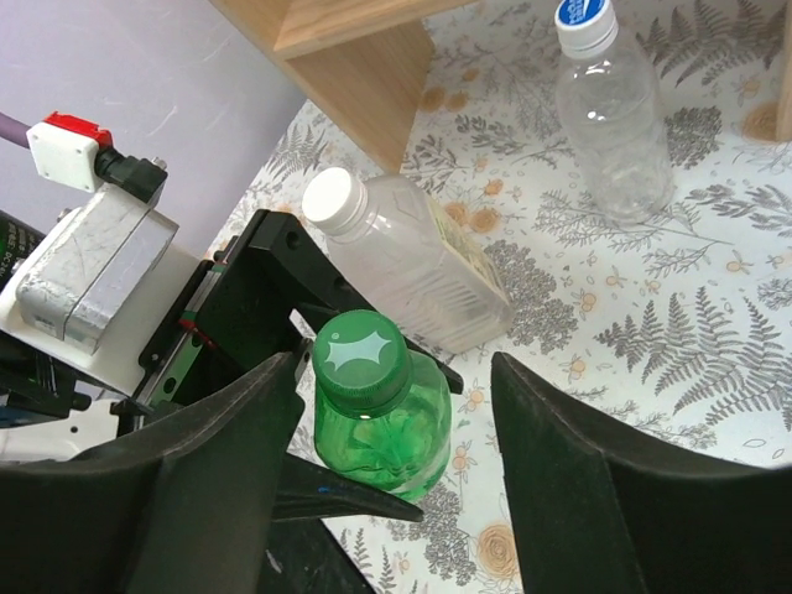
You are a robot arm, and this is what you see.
(1) Hauling the white cap at 587,25 over to the small green bottle at 384,399, which side of the white cap at 587,25 is the trailing side, left or right?
Solution: right
(2) Is the x-value of the white cap at 587,25 larger than that of the opaque white bottle at 402,253 in the image?
Solution: yes
(3) A scanner reads this picture one horizontal line at a time, beginning with the bottom line. Which of the white cap at 587,25 or the opaque white bottle at 402,253 does it reach first?
Solution: the opaque white bottle
(4) Trimming the picture strip by strip from its bottom, does the white cap at 587,25 survive longer than the opaque white bottle at 402,253?
Solution: yes
(5) With only the camera's flash lighting them and equally reflective surfaces, which should I tell someone will look dimmer, the opaque white bottle at 402,253 or the small green bottle at 384,399?
Solution: the opaque white bottle
